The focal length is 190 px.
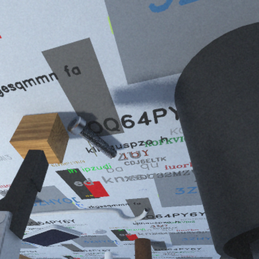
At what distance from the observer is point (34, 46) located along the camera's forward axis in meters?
0.116

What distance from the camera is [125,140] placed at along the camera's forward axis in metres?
0.183

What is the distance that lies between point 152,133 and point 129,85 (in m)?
0.055

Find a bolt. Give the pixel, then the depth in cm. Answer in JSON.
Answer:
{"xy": [90, 136], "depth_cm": 16.3}

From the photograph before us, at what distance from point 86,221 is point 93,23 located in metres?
0.334

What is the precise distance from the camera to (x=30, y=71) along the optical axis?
0.422 ft

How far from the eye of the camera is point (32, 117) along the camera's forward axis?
6.06 inches

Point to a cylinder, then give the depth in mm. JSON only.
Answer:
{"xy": [143, 248], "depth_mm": 404}

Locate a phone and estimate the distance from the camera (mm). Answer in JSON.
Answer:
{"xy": [50, 235], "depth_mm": 391}

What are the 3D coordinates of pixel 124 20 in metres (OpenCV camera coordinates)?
(-0.003, -0.061, 0.108)

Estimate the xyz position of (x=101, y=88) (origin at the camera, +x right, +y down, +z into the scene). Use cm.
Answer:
(-2.1, -3.0, 14.1)

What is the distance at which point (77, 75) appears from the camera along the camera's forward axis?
0.132 meters

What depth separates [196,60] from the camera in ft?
0.397

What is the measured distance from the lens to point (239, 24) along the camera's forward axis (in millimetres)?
113

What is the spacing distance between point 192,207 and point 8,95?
28.1cm

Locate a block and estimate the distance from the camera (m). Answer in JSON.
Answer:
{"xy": [41, 136], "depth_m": 0.138}

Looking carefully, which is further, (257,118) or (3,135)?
(3,135)

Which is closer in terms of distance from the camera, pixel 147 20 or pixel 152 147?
pixel 147 20

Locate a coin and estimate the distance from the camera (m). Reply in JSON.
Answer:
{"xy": [100, 231], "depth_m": 0.385}

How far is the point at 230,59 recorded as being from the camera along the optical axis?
0.101 metres

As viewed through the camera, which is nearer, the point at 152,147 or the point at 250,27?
the point at 250,27

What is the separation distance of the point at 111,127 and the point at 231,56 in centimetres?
10.2
